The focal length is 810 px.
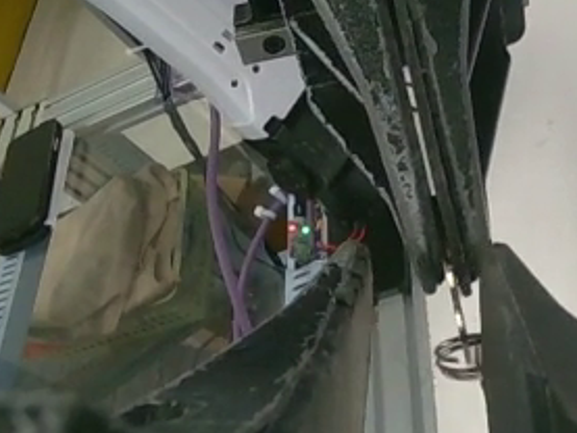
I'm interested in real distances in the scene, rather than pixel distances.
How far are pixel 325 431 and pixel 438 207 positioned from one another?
2.98 inches

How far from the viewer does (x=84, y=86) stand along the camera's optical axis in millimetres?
1072

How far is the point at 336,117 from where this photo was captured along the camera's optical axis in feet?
0.66

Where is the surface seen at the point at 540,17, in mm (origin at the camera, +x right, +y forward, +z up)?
(226, 696, 179)

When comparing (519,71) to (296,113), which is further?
(519,71)

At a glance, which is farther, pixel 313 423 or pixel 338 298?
pixel 338 298

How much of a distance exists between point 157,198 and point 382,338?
1.998ft

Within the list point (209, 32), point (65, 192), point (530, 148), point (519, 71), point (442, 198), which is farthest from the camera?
point (65, 192)

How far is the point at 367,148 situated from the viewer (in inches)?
7.54

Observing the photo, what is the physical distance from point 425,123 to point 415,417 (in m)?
0.45

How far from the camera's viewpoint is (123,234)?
1.14 m

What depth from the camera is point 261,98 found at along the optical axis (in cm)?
57.4

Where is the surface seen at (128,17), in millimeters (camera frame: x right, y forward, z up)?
(-100, 533, 127)

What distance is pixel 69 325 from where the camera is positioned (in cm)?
109.3

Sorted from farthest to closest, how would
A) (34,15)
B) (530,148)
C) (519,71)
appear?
(34,15) > (519,71) > (530,148)

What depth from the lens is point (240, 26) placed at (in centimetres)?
22.1

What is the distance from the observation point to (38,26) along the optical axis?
10.096 feet

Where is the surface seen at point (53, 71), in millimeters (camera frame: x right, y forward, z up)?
(-765, 2832, 485)

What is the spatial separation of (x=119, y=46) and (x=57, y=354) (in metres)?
1.74

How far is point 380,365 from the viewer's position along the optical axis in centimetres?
61.1

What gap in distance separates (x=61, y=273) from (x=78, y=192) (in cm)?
13.5

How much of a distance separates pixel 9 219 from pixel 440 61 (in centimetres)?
86.1

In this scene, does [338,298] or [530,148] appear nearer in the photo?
[338,298]
